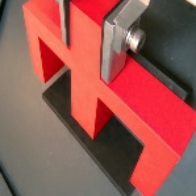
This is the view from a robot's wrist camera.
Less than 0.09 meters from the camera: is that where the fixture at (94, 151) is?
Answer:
no
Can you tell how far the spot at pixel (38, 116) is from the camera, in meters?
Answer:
0.277 meters
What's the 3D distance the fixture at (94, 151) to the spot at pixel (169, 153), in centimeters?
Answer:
8.2 centimeters
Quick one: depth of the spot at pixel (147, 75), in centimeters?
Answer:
15.1 centimeters
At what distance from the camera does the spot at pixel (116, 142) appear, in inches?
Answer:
8.0 inches
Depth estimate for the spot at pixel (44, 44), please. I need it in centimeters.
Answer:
19.7 centimeters
